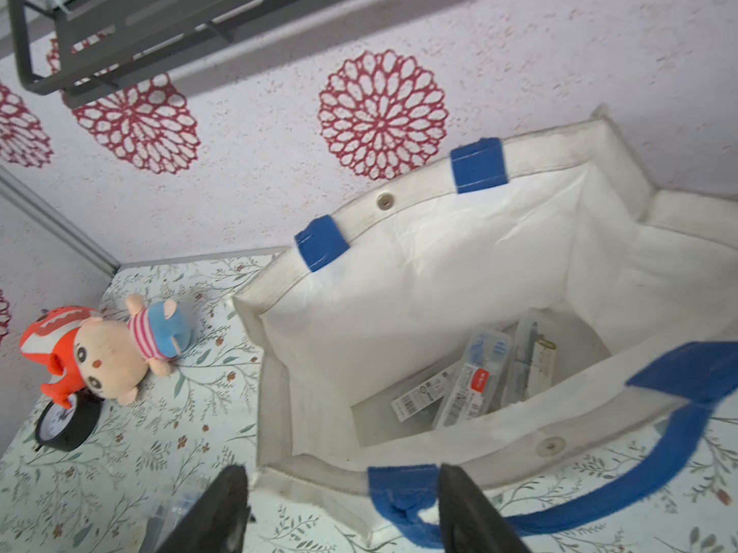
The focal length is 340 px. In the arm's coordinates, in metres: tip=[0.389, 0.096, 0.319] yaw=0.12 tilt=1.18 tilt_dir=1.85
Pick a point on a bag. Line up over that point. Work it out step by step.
Bag: pixel (535, 220)
Going straight down, the gripper lands at: (412, 529)
Offset right in the image ≈ 0.121 m
Offset up in the image ≈ 0.210 m
Image right, in the arm's axes = (cos(yaw), sin(yaw)) = (cos(0.12), sin(0.12)) = (0.993, 0.120)
Image up, in the arm's axes = (-sin(yaw), cos(yaw)) = (-0.120, 0.993)
Move = offset right × image right + offset up × image up = 0.121 × (0.993, 0.120) + 0.210 × (-0.120, 0.993) = (0.095, 0.223) m
New position = tip + move = (0.389, 0.096) + (0.095, 0.223) = (0.484, 0.319) m
Distance to move = √(0.095² + 0.223²) = 0.242 m
Already lined up (within 0.02 m)? 0.242 ≥ 0.02, so no
